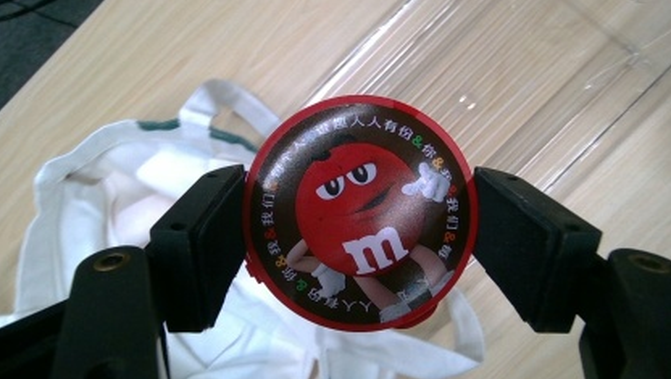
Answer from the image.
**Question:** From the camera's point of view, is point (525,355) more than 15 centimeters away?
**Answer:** yes

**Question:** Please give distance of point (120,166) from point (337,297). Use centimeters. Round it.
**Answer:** 29

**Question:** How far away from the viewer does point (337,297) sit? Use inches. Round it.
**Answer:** 3

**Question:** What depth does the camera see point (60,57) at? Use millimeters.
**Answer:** 362

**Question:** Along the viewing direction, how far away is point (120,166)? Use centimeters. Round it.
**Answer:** 31

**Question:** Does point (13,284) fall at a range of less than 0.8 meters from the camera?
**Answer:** yes

